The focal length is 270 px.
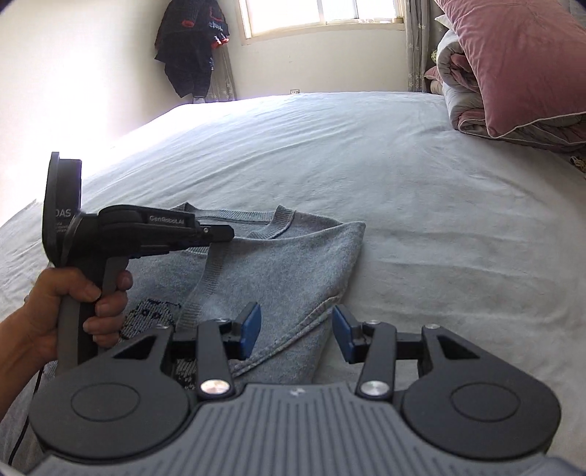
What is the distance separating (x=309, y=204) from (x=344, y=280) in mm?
152

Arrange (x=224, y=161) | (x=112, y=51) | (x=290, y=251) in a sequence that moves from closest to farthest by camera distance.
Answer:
(x=290, y=251)
(x=224, y=161)
(x=112, y=51)

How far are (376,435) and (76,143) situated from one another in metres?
2.082

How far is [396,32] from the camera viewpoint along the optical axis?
1.531 metres

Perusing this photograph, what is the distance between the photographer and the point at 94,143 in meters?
1.444

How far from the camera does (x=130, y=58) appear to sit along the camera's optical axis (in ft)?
4.890

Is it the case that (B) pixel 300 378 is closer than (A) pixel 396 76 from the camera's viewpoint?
Yes

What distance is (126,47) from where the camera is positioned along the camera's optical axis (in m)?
1.418

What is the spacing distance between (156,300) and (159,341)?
0.209m

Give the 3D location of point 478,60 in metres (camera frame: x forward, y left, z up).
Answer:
(0.382, -0.392, 0.390)

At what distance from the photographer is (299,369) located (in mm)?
178

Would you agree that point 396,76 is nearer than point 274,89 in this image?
Yes

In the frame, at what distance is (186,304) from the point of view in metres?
0.239

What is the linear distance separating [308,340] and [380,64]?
7.351ft

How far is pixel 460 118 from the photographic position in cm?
56.0

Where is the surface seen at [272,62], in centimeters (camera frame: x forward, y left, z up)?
(200.0, 19.8, 158.2)

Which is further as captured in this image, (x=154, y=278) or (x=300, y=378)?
(x=154, y=278)

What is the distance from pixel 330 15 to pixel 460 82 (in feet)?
6.316

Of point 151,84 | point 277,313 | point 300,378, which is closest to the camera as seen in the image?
point 300,378

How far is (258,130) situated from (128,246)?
606 millimetres

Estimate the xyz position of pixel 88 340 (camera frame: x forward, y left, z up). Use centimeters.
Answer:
(16.4, 16.8, -7.9)

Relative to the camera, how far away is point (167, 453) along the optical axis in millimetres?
35

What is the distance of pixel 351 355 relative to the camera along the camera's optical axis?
0.295 ft
